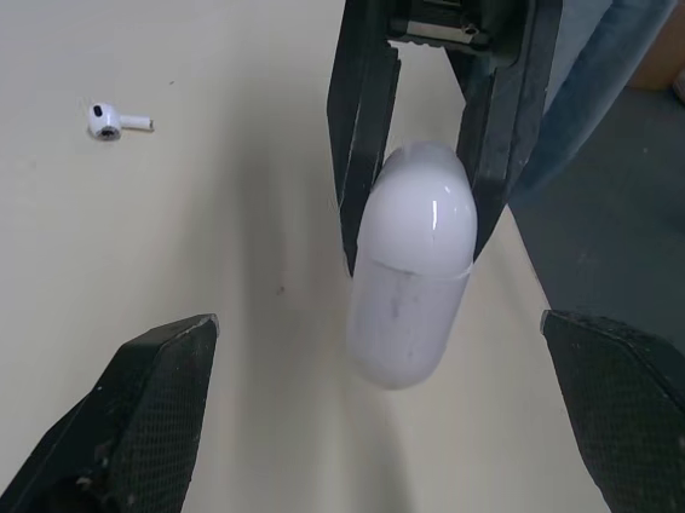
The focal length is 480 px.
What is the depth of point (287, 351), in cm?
18.0
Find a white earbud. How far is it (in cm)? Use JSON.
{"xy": [105, 121], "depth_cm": 23.5}
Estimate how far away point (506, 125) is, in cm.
10.0
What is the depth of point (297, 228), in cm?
22.8
